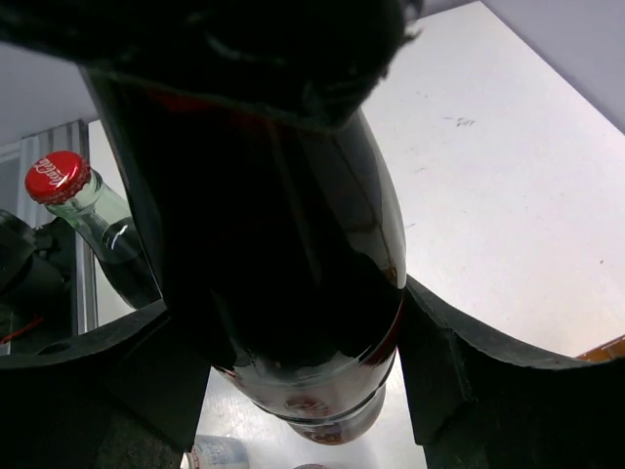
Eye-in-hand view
I'd like to know which is nearer the camera: the spot at pixel (519, 310) or the spot at pixel (410, 303). -> spot at pixel (410, 303)
Depth reading at the spot at pixel (494, 84), in centimeters? Just the number. -> 56.3
What's the range from the camera to the spot at pixel (437, 234), in centimeters? Just the number. -> 45.1
Has the spot at pixel (600, 280) got more than 88 cm of space between it and the camera? Reply YES or NO. -> NO.
delta depth the spot at pixel (447, 125) vs the spot at pixel (499, 204), in centimeters? Just the number. -> 7.1
Estimate, in the real 3D scene, the distance from the spot at pixel (437, 234) to the spot at pixel (410, 303). Answer in centimeters. Just the number. -> 35.4
How much is the distance from the spot at pixel (600, 280) to the spot at pixel (494, 84), in centimeters? Just the number. -> 31.6
